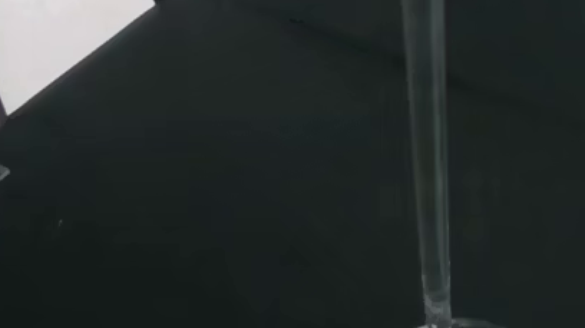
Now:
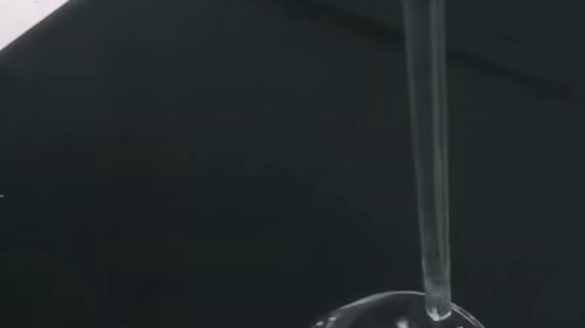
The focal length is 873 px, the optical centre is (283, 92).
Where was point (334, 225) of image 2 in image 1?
[381, 256]
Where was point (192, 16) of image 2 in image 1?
[237, 50]
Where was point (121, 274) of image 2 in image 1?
[177, 299]
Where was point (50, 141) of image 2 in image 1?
[105, 169]
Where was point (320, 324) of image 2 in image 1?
out of view
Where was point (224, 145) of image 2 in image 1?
[272, 176]
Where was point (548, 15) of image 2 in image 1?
[581, 55]
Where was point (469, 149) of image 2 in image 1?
[509, 184]
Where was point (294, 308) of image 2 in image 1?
out of view
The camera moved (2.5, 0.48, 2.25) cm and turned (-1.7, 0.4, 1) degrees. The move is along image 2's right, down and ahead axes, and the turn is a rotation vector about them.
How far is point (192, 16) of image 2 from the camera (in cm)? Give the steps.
Same point in image 1: (237, 50)
Lens distortion: small
With the camera's turn undone = (237, 50) rotated by (1.7, -0.4, -1) degrees = (230, 25)
Disparity in x = 230 - 192 = 38 px
Pixels from centre = 230 - 283 = -53 px
Depth = (focal length * move right - pixels from centre * move ahead) / disparity = (873 * 2.5 - (-53) * 2.25) / 38 = (2182.5 - (-119.25)) / 38 = 2301.75 / 38 = 60.6 cm
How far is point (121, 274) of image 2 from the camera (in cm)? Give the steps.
Same point in image 1: (177, 299)
Lens distortion: small
With the camera's turn undone = (177, 299) rotated by (1.7, -0.4, -1) degrees = (175, 274)
Disparity in x = 175 - 121 = 54 px
Pixels from centre = 175 - 283 = -108 px
Depth = (focal length * move right - pixels from centre * move ahead) / disparity = (873 * 2.5 - (-108) * 2.25) / 54 = (2182.5 - (-243)) / 54 = 2425.5 / 54 = 44.9 cm
